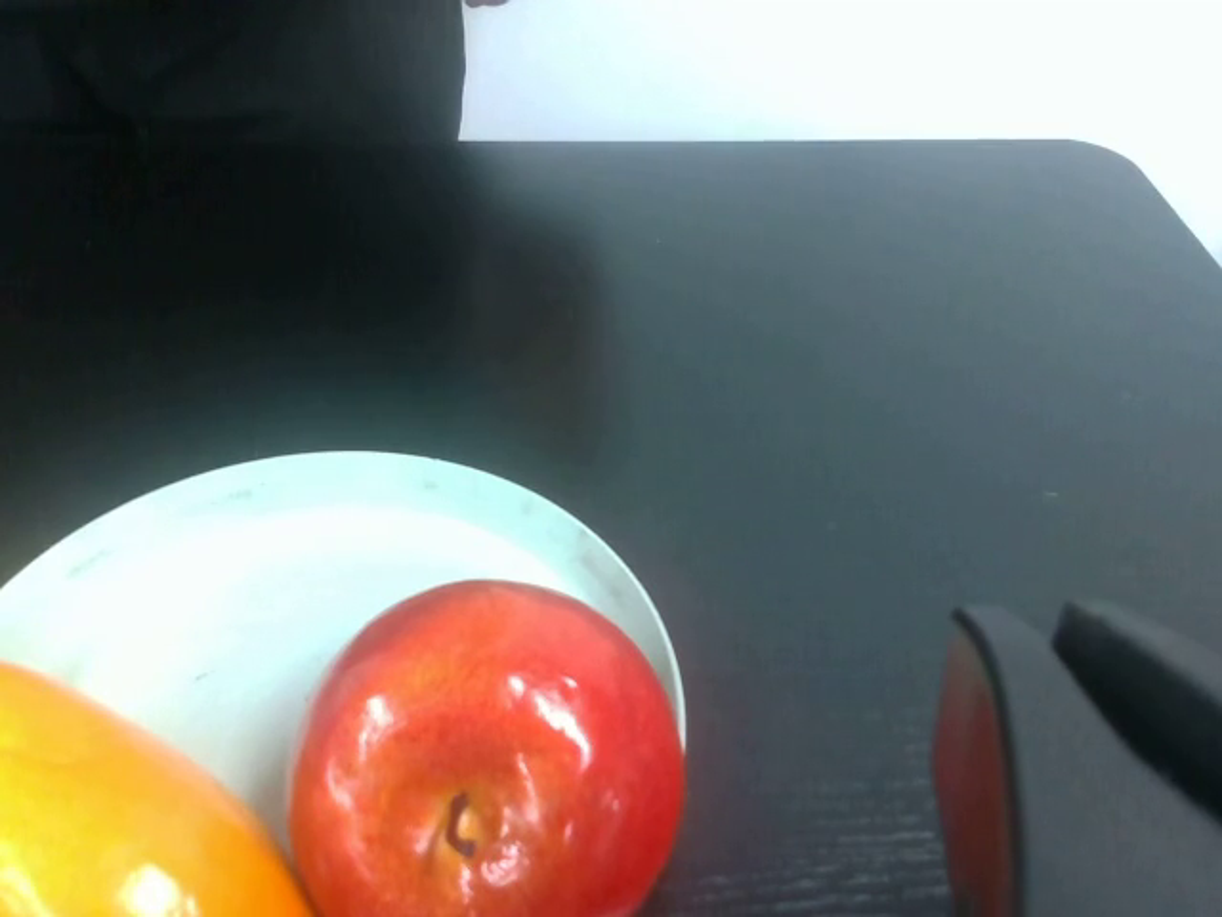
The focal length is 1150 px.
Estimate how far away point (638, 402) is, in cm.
42.3
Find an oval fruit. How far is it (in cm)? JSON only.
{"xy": [489, 765], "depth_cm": 23.4}
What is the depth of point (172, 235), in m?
0.495
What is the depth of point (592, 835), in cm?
23.7
